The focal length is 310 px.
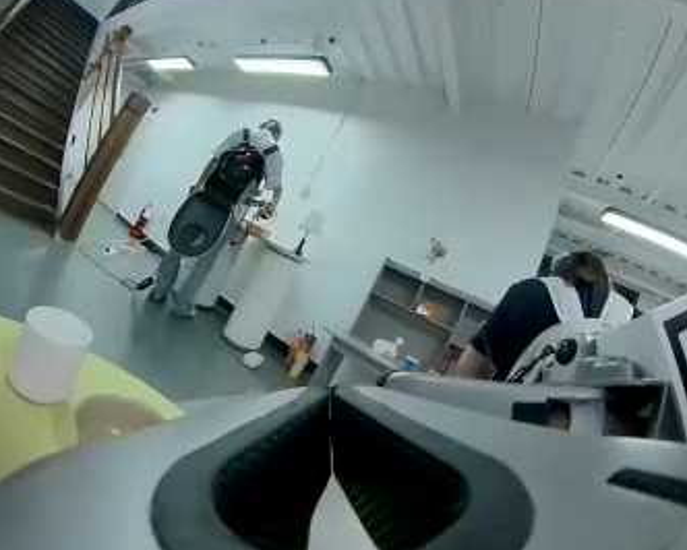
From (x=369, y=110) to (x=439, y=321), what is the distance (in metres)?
1.901

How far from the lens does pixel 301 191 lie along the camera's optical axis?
264.3cm

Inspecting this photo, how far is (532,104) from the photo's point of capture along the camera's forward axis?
1989mm

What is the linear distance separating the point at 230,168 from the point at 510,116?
2113 millimetres

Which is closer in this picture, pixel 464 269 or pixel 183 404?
pixel 183 404

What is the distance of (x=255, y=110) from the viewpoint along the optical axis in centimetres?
308.2

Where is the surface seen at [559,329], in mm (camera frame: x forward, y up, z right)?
(611, -127, 466)

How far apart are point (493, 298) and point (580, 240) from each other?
2.530 meters

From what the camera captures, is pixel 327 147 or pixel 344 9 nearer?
pixel 344 9

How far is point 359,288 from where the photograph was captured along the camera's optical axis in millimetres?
2263

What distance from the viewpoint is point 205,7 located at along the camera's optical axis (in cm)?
217.8

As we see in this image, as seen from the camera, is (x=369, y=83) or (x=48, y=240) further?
(x=369, y=83)

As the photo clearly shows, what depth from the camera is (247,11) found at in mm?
2150

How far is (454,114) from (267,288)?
78.21 inches

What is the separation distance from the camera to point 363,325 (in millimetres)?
2134

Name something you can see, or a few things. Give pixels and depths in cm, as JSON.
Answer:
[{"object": "white cup", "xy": [52, 352], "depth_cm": 26.1}, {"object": "bowl", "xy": [125, 418], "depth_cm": 30.7}]

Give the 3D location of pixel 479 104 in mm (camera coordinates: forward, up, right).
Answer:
(2209, 1356, 1119)

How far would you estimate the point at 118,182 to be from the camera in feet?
12.627
